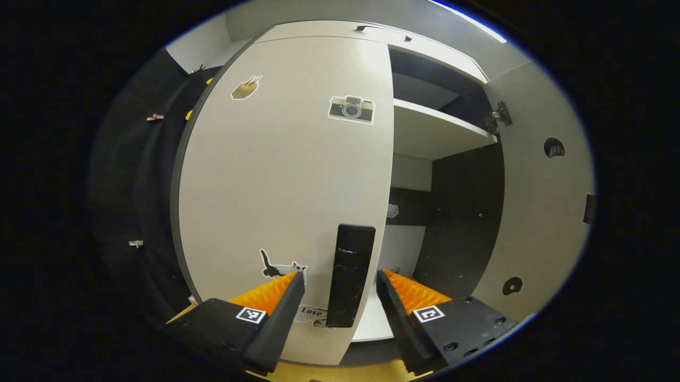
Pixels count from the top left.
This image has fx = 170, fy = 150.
(1) If I drew a straight line from pixel <201, 193> to pixel <270, 296>, how long would it be in millimetres? Roughly is fine. Just the number.
Solution: 152
(2) Guess how far pixel <281, 139> is from the lens. Report lengths in millimetres. Roughly is fine. Just the number.
Solution: 159
(3) Which is closest to the camera between pixel <438, 276> and pixel <201, 193>?
Solution: pixel <201, 193>
(4) Does pixel <310, 258> lie beyond 300 millimeters of the camera? Yes or no?
Solution: no
(5) Is it the case that pixel <214, 150> lies farther from the camera than pixel <270, 296>? Yes or no?
Solution: yes
(6) depth of pixel <281, 293>
Report lengths in millimetres. Roughly is fine. Just the number.
Solution: 100
